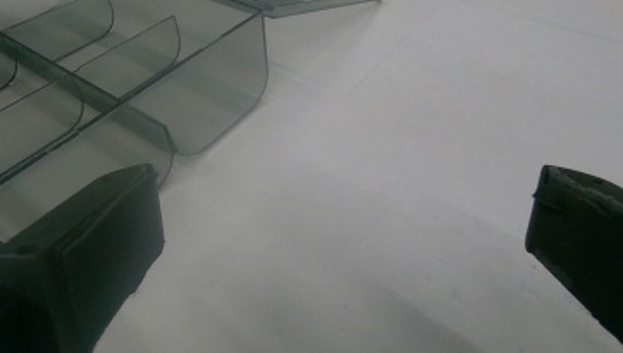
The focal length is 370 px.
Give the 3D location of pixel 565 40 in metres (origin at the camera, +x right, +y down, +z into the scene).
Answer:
(0.153, -0.082, 0.221)

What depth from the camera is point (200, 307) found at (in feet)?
0.399

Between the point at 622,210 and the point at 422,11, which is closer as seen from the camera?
the point at 622,210

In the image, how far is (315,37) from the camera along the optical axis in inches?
8.72

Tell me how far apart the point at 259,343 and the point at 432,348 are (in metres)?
0.053

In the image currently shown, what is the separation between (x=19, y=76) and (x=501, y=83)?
0.254 m

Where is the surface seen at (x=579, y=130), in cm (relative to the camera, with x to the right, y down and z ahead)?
(12.6, -2.2, 17.4)

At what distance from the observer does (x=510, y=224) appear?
0.142m

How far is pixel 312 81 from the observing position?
0.639 feet

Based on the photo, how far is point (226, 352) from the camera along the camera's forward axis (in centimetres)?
11.3

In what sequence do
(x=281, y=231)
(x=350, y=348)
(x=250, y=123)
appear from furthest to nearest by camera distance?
(x=250, y=123), (x=281, y=231), (x=350, y=348)

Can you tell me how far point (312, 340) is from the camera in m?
0.116

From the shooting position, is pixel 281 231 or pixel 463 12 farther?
pixel 463 12

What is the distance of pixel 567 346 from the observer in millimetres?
115

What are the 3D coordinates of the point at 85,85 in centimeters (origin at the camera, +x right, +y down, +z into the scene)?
(-9.5, -3.8, 15.5)

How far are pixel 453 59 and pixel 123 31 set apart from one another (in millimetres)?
196

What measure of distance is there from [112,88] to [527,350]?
0.205 m

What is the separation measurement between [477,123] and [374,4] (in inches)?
4.75

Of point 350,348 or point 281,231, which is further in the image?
point 281,231

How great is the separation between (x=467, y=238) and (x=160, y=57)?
0.173 metres

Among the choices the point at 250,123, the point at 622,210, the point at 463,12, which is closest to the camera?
the point at 622,210

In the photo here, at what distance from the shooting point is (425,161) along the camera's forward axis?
0.161 meters

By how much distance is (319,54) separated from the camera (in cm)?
21.0
